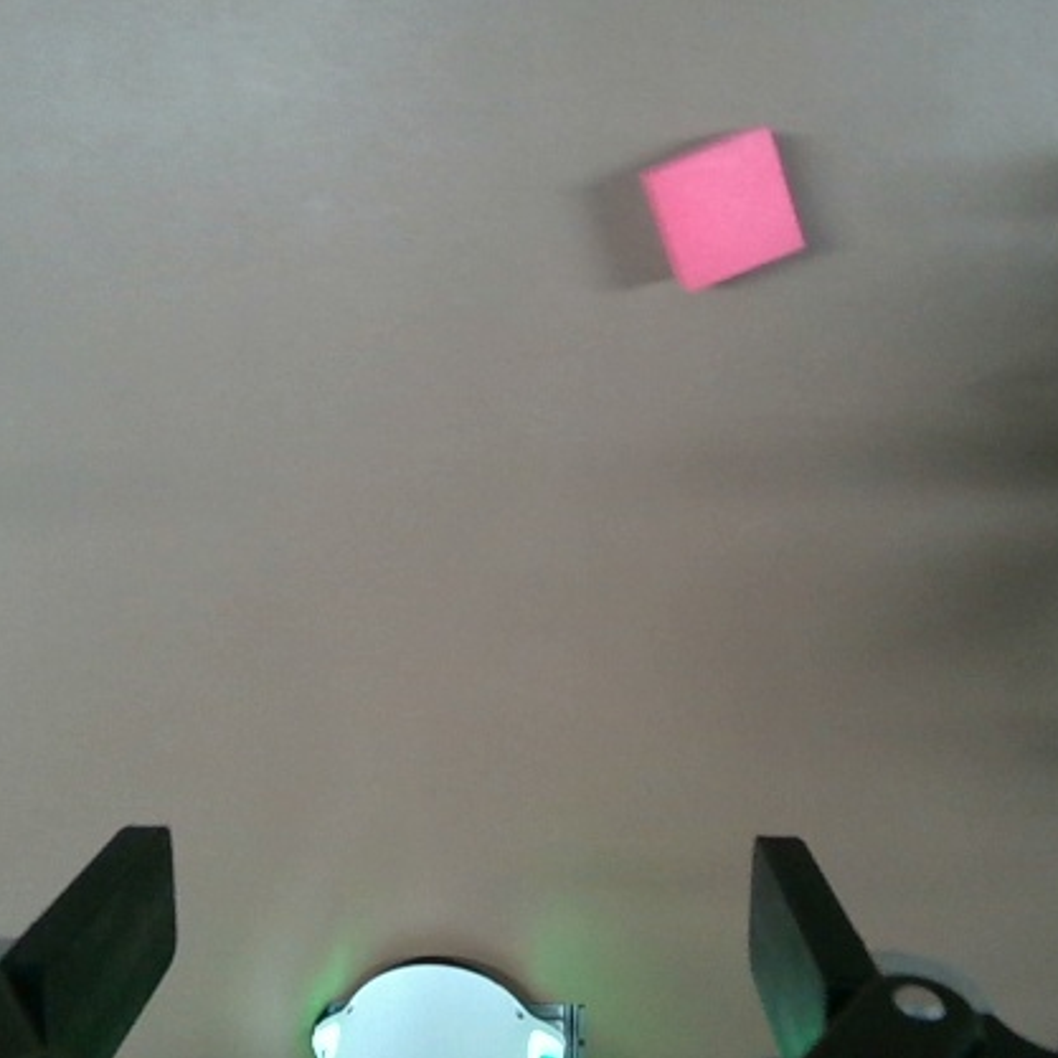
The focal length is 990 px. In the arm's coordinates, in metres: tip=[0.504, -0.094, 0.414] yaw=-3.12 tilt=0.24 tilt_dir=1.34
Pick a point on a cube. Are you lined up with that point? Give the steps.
Cube: at (721, 204)
Spot straight below the gripper: (549, 396)
Error right in the image ≈ 0.085 m
Error up in the image ≈ 0.105 m
Image right, in the arm's axes = (cos(yaw), sin(yaw)) = (cos(-3.12), sin(-3.12)) = (-1.000, -0.022)
Image up, in the arm's axes = (-sin(yaw), cos(yaw)) = (0.022, -1.000)
Move = error right × image right + error up × image up = 0.085 × (-1.000, -0.022) + 0.105 × (0.022, -1.000) = (-0.083, -0.107) m
New position = tip + move = (0.504, -0.094) + (-0.083, -0.107) = (0.421, -0.201) m
Length of the move = √((-0.083)² + (-0.107)²) = 0.135 m
Lined up (within 0.02 m)? 0.135 ≥ 0.02, so no
